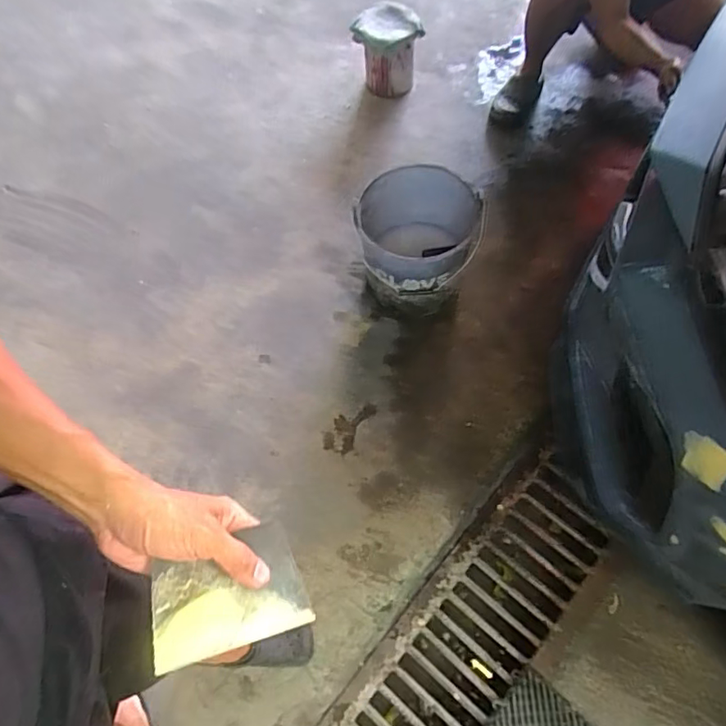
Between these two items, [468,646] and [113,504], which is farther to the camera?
[468,646]

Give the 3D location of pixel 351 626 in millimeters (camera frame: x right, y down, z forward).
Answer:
(-25, 594, 1205)

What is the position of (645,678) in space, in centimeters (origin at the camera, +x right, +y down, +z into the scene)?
(60.1, 67.3, 113.4)

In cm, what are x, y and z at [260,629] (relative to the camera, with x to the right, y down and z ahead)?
(-8.3, 21.6, 43.2)

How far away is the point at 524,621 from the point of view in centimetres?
119.8

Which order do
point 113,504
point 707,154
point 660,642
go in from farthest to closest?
point 660,642 > point 707,154 > point 113,504

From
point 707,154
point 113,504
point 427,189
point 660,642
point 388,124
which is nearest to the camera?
point 113,504

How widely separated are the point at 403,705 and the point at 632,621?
21.04 inches

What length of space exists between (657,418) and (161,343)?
4.180 feet

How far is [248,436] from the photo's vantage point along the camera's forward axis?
1.388 metres

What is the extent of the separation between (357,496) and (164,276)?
0.907 metres

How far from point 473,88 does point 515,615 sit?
1.749 meters

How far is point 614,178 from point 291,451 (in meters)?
1.320

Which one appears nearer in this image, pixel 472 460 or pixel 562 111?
pixel 472 460

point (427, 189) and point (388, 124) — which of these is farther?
point (388, 124)

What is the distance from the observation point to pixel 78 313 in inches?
64.64

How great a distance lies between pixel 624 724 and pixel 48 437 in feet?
4.106

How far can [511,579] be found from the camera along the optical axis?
4.142 ft

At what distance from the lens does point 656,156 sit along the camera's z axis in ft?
2.769

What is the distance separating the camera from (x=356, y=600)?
122.3 centimetres

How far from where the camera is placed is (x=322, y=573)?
4.063ft

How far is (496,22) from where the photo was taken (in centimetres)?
220.6

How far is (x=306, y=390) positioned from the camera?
56.63 inches
